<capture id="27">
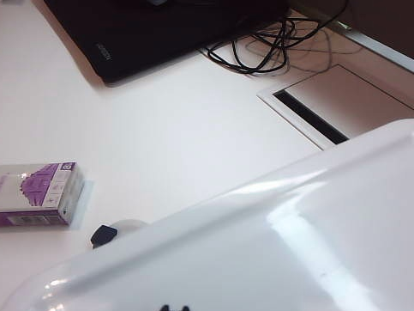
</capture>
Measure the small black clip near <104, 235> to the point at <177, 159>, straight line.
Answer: The 3D distance between the small black clip near <104, 235> and the point at <177, 159> comes to 4.3 inches.
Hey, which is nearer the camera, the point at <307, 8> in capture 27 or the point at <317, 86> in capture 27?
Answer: Out of the point at <307, 8> in capture 27 and the point at <317, 86> in capture 27, closest to the camera is the point at <317, 86> in capture 27.
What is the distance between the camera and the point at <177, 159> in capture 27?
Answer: From where the picture was taken, the point at <177, 159> in capture 27 is about 15.1 inches away.
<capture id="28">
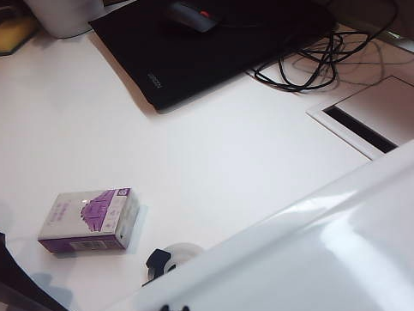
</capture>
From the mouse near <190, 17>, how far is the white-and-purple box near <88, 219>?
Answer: The mouse near <190, 17> and the white-and-purple box near <88, 219> sit about 14.3 inches from each other.
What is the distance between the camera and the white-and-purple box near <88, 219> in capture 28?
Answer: The distance between the lens and the white-and-purple box near <88, 219> in capture 28 is 13.6 inches.
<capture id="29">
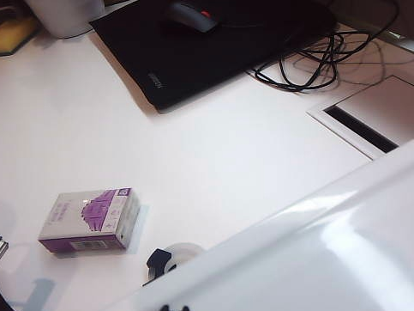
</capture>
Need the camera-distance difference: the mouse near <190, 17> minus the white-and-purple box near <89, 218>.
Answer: From the camera, the mouse near <190, 17> is more distant than the white-and-purple box near <89, 218> by 9.4 inches.
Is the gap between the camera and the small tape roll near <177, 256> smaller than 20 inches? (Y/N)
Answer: Y
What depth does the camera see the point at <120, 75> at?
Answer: Relative to the camera, the point at <120, 75> sits at a depth of 23.6 inches.
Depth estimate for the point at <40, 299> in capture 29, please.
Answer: The point at <40, 299> in capture 29 sits 13.0 inches from the camera.
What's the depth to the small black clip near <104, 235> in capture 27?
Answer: The small black clip near <104, 235> in capture 27 sits 12.1 inches from the camera.
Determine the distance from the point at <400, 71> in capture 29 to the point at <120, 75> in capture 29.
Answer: The segment joining the point at <400, 71> in capture 29 and the point at <120, 75> in capture 29 has a length of 15.1 inches.
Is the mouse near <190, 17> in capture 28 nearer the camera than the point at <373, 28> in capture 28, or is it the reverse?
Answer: Between the mouse near <190, 17> in capture 28 and the point at <373, 28> in capture 28, the one closer to the camera is the point at <373, 28> in capture 28.
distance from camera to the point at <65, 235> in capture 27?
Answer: The point at <65, 235> in capture 27 lies at roughly 13.0 inches from the camera.
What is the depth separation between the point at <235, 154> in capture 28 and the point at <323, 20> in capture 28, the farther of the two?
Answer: Compared with the point at <235, 154> in capture 28, the point at <323, 20> in capture 28 is farther from the lens by 5.3 inches.
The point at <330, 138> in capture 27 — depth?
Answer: The distance between the lens and the point at <330, 138> in capture 27 is 15.1 inches.
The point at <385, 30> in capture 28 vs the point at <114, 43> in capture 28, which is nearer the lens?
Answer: Of the point at <385, 30> in capture 28 and the point at <114, 43> in capture 28, the one in front from the camera's view is the point at <385, 30> in capture 28.
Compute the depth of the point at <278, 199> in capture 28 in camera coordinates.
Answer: Along the camera's viewing axis, the point at <278, 199> in capture 28 is 13.8 inches out.
